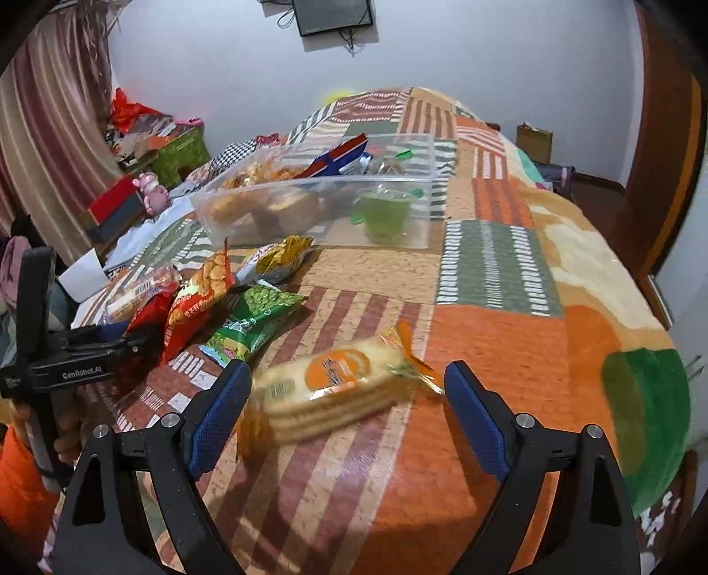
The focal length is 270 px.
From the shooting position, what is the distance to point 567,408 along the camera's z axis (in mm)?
103

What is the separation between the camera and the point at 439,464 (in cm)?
9.9

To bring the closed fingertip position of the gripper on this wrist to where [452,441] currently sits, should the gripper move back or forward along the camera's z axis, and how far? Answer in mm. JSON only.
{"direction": "back", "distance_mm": 23}

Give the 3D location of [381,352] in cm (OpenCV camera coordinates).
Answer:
(1.7, 2.8, 12.8)

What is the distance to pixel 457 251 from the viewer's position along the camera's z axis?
8.90 inches

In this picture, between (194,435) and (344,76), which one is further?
(344,76)

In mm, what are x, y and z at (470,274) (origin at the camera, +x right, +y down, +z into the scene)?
(98, -15, 199)

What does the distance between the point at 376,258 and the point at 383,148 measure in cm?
17.5

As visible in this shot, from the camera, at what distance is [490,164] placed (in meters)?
0.386

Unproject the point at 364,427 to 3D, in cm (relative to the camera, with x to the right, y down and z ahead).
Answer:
(0.9, 6.3, 11.8)

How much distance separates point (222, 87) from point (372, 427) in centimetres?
193.1

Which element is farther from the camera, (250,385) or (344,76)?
(344,76)

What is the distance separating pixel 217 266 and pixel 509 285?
0.741ft

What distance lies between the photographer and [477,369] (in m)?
0.138

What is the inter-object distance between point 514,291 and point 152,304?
0.281 m

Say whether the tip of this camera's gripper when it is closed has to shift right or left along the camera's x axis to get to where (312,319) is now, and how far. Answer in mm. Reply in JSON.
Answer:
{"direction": "left", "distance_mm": 24}

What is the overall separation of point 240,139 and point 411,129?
1522mm

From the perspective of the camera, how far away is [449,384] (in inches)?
4.02

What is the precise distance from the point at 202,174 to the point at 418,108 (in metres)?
0.954

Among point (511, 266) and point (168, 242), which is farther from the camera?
point (168, 242)

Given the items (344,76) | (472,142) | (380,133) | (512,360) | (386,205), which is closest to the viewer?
(512,360)

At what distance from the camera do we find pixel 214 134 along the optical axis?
4.906ft

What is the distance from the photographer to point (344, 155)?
0.251 m

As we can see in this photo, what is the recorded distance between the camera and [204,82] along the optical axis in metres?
1.192

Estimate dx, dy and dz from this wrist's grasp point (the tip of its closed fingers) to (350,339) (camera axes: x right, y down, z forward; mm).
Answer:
(2, -8, 41)

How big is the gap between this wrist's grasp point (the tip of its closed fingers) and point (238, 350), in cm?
7.3

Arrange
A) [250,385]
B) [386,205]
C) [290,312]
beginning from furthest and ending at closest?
[386,205], [290,312], [250,385]
